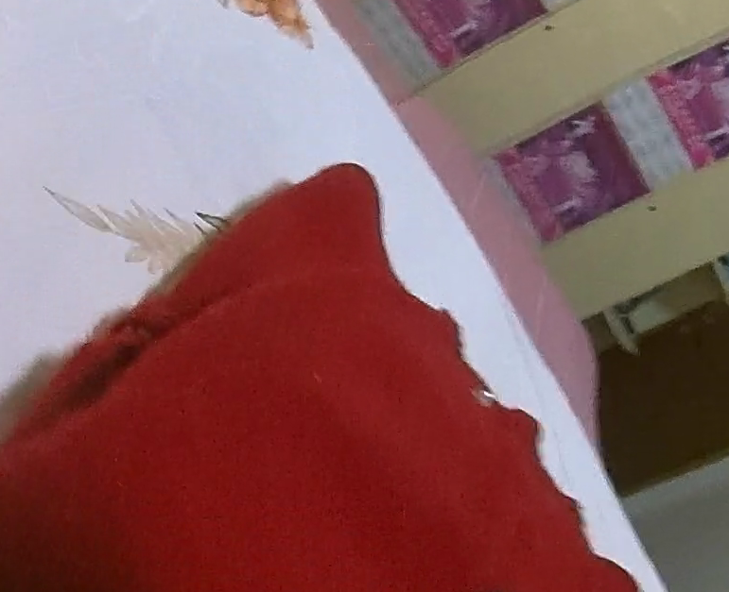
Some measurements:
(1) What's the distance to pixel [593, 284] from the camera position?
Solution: The distance between the camera and pixel [593, 284] comes out to 262.4 centimetres.
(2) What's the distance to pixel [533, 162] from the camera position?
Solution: The distance between the camera and pixel [533, 162] comes out to 250.8 centimetres.
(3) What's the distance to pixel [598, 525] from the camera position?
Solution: The distance between the camera and pixel [598, 525] comes out to 40.1 centimetres.
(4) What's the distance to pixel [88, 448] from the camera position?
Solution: The distance between the camera and pixel [88, 448] comes out to 9.9 centimetres.
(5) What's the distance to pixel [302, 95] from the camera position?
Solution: The distance between the camera and pixel [302, 95] comes out to 32.0 centimetres.
